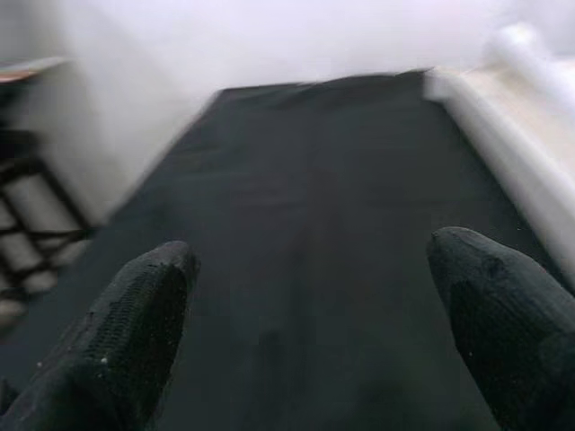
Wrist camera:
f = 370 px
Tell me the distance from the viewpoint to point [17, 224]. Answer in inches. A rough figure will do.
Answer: 32in
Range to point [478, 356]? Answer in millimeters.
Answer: 75mm
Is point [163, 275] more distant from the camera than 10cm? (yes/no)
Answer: No
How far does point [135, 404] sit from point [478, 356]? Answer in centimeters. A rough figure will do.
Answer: 7cm
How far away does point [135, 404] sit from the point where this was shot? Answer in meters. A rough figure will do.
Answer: 0.06m
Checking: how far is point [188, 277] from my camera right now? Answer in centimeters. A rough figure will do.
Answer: 9cm
